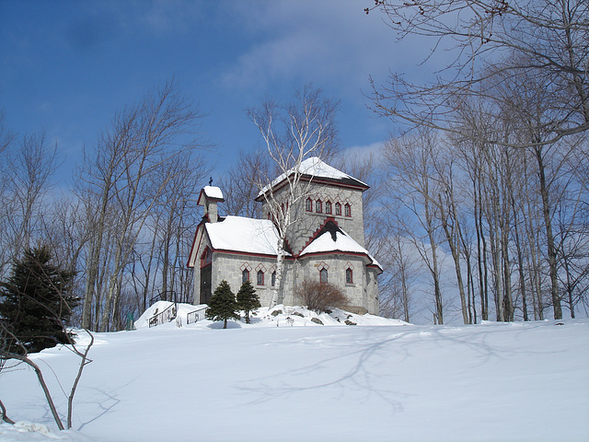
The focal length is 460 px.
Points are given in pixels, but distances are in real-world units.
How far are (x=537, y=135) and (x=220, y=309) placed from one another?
1326 centimetres

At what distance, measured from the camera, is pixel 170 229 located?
35875mm

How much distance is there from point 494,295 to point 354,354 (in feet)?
59.0

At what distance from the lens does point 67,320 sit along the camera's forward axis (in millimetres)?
12266

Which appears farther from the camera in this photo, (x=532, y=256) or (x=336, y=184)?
(x=336, y=184)

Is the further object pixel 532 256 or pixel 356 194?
pixel 356 194

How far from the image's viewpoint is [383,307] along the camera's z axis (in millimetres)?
38969

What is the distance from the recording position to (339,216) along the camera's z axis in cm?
2836

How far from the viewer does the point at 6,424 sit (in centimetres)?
475

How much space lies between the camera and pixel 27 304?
1238cm

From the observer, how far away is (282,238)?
24.5 meters

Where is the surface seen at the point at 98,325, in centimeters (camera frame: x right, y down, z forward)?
(-1463, 781, 3409)

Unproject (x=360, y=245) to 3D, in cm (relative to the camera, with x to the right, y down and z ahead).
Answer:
(403, 149, 2794)

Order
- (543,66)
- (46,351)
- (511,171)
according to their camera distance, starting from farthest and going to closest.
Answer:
(511,171) > (46,351) > (543,66)

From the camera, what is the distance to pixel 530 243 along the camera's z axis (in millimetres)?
21812

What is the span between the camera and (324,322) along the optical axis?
20641 mm

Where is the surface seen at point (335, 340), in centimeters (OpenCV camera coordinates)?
(92, 266, 1019)

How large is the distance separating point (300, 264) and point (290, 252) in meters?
1.08

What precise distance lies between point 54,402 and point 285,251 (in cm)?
1973

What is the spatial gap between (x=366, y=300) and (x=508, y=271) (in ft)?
28.5

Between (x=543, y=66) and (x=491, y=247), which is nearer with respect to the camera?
(x=543, y=66)

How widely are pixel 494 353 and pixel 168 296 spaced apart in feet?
111

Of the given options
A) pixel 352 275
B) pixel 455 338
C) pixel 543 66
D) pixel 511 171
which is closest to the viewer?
pixel 543 66
